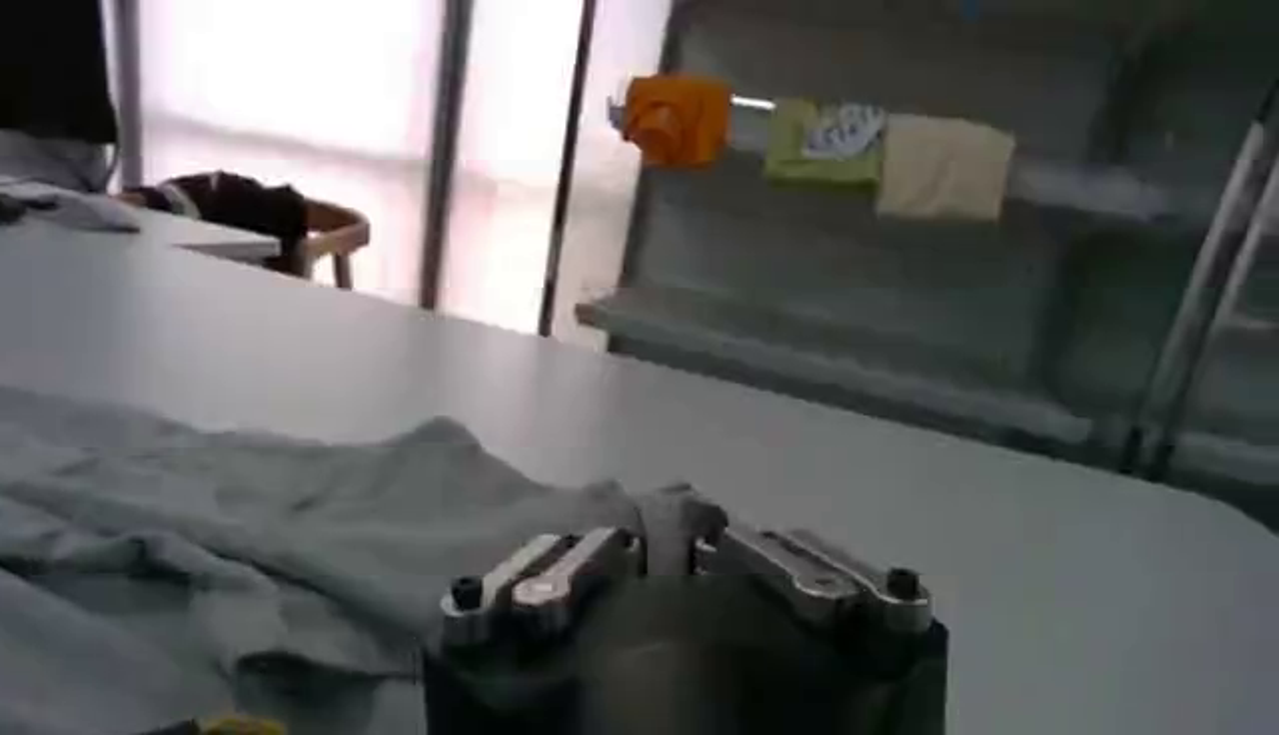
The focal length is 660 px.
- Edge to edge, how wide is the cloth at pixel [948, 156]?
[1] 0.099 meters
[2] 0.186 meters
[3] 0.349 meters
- [2] 0.186 meters
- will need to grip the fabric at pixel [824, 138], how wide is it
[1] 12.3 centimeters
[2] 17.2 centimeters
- [1] 12.3 centimeters
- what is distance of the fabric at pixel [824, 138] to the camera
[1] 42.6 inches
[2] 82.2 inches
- [1] 42.6 inches
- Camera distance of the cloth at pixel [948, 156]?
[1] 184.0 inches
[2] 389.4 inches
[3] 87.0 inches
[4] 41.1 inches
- [4] 41.1 inches
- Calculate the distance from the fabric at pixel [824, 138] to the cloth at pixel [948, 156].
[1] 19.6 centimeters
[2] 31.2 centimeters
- [1] 19.6 centimeters
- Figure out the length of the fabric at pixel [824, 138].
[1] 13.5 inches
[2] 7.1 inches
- [2] 7.1 inches
